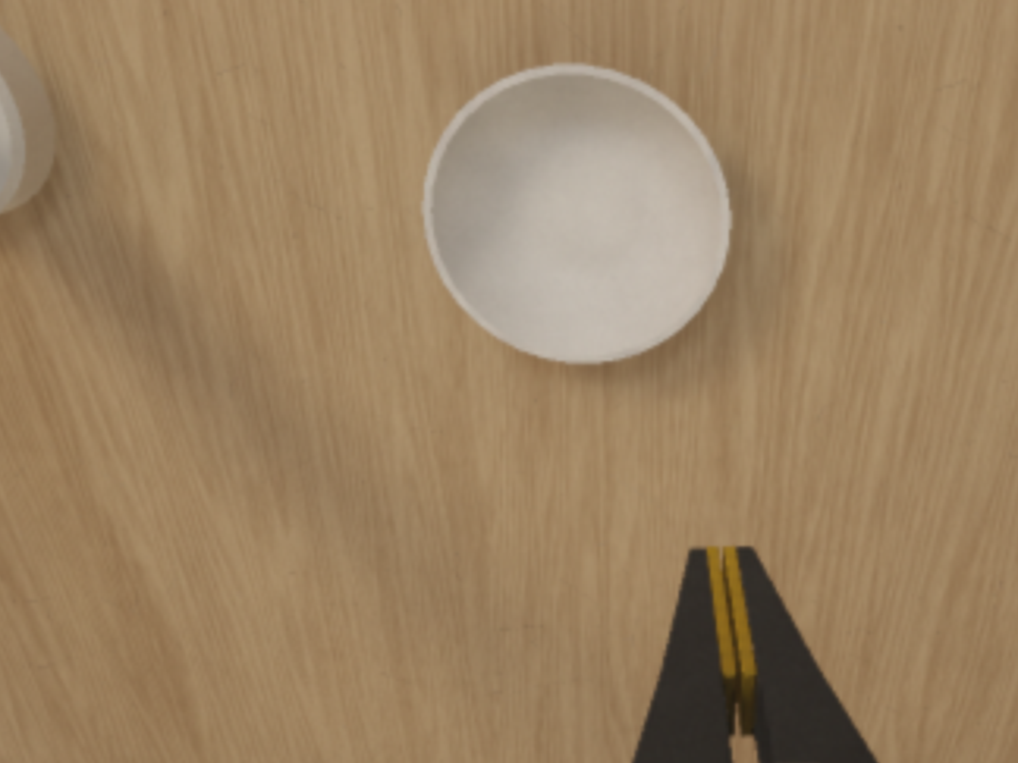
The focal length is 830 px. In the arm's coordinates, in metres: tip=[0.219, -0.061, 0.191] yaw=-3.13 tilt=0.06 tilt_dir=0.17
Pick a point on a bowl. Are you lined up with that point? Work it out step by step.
Bowl: at (576, 215)
Where the gripper would land: (701, 198)
Error right in the picture ≈ -0.049 m
Error up in the picture ≈ -0.009 m
Picture right, in the arm's axes = (cos(yaw), sin(yaw)) = (cos(-3.13), sin(-3.13)) = (-1.000, -0.012)
Picture up, in the arm's axes = (-sin(yaw), cos(yaw)) = (0.012, -1.000)
Move = error right · picture right + error up · picture up = -0.049 · (-1.000, -0.012) + (-0.009) · (0.012, -1.000) = (0.049, 0.010) m
New position = tip + move = (0.219, -0.061) + (0.049, 0.010) = (0.268, -0.051) m
Distance to move = √(0.049² + 0.010²) = 0.050 m
Lined up (within 0.02 m)? 0.050 ≥ 0.02, so no
